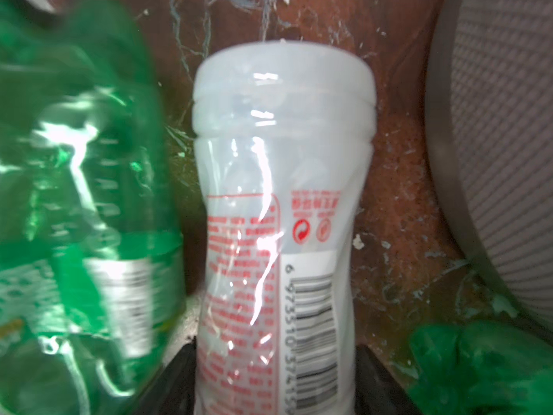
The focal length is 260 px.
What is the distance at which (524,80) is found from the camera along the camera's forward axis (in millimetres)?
71

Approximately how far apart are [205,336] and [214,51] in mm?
102

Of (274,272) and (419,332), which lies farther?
(419,332)

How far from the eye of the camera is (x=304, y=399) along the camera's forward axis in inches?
2.66

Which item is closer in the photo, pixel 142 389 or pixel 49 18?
pixel 142 389

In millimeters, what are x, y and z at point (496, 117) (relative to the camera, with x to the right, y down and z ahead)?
(66, -25, 80)

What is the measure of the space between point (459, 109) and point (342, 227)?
6.4cm

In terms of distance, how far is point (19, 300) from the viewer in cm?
7.1

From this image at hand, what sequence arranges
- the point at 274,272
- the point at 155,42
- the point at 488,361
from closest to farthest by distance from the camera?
the point at 274,272 < the point at 488,361 < the point at 155,42

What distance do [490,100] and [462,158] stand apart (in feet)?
0.068

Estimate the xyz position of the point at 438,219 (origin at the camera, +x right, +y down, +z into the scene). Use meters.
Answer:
(0.073, 0.005, 0.120)

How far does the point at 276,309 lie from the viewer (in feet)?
0.214

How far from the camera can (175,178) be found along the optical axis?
0.371 ft

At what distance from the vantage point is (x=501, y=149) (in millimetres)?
80

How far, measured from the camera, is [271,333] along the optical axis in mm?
65

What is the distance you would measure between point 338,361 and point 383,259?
0.201 feet

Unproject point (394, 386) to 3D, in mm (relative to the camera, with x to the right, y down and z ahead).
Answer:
(32, 45, 71)

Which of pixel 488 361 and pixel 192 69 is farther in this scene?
pixel 192 69

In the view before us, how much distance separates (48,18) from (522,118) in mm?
170

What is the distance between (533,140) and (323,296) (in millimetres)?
67

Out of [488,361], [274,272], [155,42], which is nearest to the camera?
[274,272]

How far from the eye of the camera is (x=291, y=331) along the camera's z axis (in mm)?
66

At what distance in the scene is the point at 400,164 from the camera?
11.7 cm
